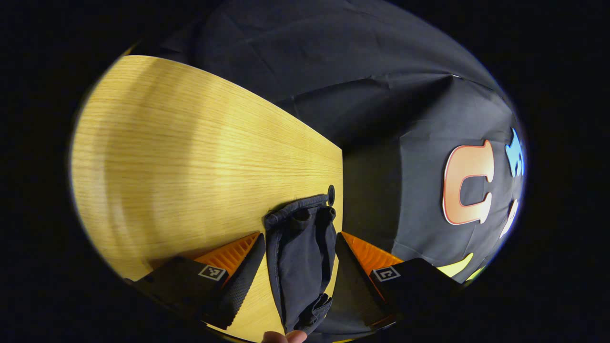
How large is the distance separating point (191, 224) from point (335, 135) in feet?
1.61

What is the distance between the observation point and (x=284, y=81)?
391 millimetres

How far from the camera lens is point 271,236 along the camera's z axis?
0.15 metres

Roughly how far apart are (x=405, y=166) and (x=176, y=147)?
457 mm

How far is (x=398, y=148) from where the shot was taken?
36.2 centimetres

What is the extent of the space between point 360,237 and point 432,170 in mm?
317

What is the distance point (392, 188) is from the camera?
37.1cm

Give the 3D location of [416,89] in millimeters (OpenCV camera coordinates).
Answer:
(348, -298, 306)

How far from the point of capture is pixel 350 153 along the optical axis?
46.9cm

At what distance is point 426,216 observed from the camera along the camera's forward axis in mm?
313

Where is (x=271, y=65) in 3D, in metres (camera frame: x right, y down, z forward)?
(-0.096, -0.363, 0.334)

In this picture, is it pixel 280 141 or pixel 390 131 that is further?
pixel 390 131

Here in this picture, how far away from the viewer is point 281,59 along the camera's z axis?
31.5 centimetres

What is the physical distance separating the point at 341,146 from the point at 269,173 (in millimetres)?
371

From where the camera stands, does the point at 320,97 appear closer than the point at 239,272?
No

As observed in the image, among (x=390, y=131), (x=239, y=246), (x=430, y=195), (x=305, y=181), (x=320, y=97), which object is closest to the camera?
(x=239, y=246)

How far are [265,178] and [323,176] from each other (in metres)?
0.18

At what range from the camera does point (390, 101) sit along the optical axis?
0.37m

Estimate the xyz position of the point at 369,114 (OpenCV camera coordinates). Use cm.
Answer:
(20.4, -21.1, 41.5)

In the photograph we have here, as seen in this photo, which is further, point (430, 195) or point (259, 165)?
point (430, 195)

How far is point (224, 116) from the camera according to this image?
11.4 cm

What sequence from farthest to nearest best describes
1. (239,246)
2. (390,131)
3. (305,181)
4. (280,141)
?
(390,131) > (305,181) > (280,141) > (239,246)

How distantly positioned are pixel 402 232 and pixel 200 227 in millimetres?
467
